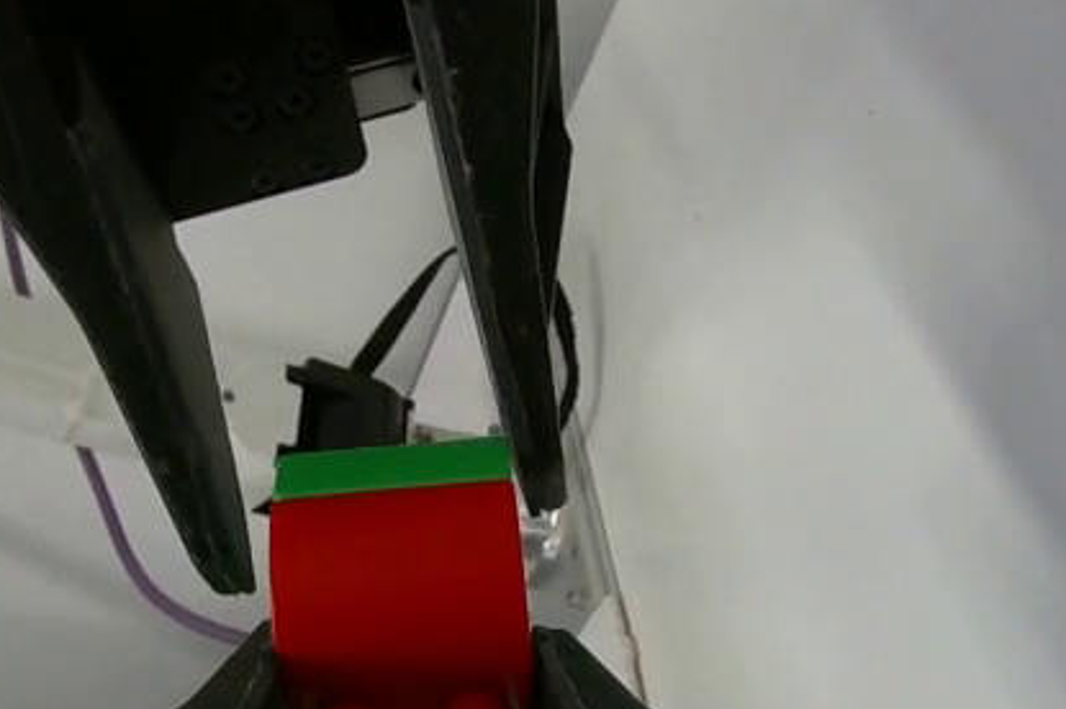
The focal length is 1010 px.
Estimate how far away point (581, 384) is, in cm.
57.2
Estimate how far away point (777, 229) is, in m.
0.405
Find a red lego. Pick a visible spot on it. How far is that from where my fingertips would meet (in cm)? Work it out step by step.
Where the fingertips would meet: at (415, 647), depth ≈ 14.9 cm
Red lego: at (401, 610), depth ≈ 12.2 cm
Ahead = object depth - fingertip depth = 12.2 - 14.9 = -2.7 cm
Right of the fingertips ≈ -0.1 cm
Down from the fingertips ≈ -0.8 cm
Straight-line distance = √(ahead² + right² + down²) = √((-2.7)² + (-0.1)² + (-0.8)²) = 2.8 cm
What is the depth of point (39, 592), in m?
1.183
